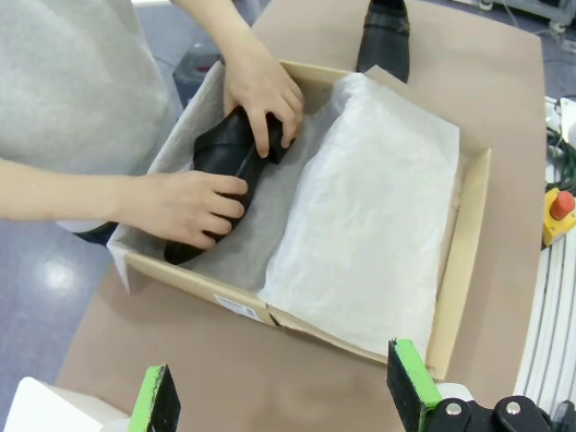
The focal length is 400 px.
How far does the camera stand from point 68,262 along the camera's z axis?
169.9 centimetres

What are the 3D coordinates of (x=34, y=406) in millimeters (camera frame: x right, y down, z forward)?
(-294, 219, 355)

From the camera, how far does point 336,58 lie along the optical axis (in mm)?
690

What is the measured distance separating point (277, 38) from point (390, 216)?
466mm

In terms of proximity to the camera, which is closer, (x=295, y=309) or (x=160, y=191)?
(x=295, y=309)

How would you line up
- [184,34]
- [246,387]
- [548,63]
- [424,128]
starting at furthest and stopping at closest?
[184,34]
[548,63]
[424,128]
[246,387]

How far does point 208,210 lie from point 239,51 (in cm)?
21.8

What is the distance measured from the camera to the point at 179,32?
2186mm

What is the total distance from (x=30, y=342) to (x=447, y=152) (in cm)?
190.8

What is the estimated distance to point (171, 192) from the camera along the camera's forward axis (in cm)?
42.9

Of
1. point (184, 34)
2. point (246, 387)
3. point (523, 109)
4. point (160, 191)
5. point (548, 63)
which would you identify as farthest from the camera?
point (184, 34)

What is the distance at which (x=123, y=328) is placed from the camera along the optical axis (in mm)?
516

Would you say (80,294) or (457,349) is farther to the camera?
(80,294)

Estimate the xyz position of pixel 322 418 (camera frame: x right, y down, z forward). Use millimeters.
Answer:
(43, 243, 435)

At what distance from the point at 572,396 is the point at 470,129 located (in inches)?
18.93

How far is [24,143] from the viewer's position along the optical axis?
0.46 m

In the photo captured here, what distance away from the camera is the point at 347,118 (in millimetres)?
475

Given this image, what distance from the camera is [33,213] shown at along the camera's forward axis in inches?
15.74

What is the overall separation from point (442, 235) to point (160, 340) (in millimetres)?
405

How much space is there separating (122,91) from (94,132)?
0.08 m

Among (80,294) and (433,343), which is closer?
(433,343)

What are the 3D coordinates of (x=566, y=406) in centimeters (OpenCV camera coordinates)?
(43.6, 28.7, 45.4)

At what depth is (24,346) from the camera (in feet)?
5.05
